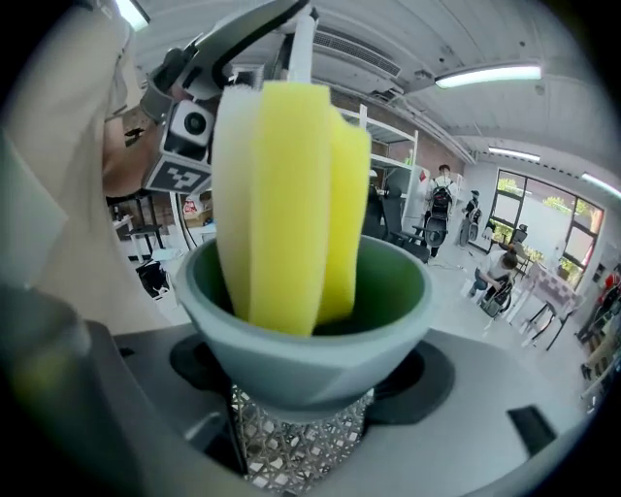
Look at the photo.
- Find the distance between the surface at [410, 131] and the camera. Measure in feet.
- The camera is 7.0 ft from the surface at [410, 131].
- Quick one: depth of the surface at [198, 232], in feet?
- 4.3 ft or so.
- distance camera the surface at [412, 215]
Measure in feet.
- Maybe 7.1 ft.
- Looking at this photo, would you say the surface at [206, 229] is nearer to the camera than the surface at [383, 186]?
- yes
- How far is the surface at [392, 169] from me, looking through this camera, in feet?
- 7.0 ft or so.
